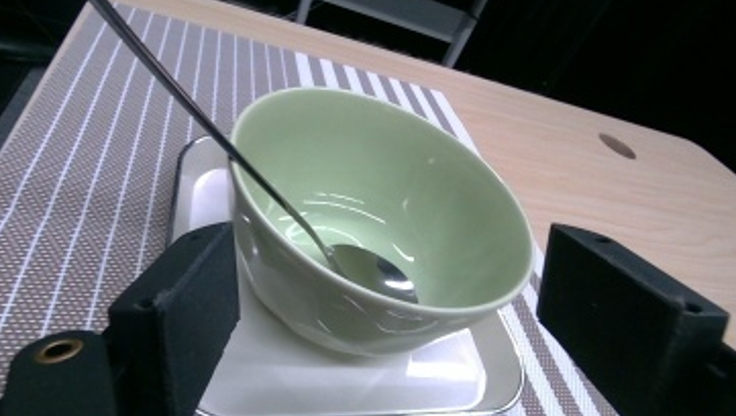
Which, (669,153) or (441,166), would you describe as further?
(669,153)

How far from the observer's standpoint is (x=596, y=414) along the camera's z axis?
21.4 centimetres

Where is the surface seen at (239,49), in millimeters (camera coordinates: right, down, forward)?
(-102, -126, 351)

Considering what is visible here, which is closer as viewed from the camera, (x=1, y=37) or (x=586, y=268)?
(x=586, y=268)

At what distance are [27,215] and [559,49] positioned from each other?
284.2cm

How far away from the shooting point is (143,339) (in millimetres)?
61

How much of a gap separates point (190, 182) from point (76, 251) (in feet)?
0.195

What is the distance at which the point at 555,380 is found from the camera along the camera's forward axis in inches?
8.69

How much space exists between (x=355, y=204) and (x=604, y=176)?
32.5cm

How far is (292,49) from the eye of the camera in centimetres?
38.8

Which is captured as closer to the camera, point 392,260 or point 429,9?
point 392,260

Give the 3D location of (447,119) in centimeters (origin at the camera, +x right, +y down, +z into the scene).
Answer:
(7.1, -8.0, 40.4)

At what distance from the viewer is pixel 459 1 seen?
7.177 ft

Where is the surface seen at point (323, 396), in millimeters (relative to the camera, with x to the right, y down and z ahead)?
(-17, 72, 165)

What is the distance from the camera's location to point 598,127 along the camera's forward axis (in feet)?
1.833

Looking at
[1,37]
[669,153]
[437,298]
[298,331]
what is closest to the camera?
[298,331]

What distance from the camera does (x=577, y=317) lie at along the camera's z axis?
0.294 ft

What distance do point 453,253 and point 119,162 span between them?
6.68 inches

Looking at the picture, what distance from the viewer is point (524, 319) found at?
245 mm

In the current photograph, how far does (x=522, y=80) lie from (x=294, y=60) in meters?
2.587

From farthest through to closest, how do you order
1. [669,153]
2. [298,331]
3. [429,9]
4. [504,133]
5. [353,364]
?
[429,9] → [669,153] → [504,133] → [353,364] → [298,331]

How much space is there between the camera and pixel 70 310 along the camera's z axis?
0.154m

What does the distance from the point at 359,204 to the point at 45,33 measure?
151.6cm
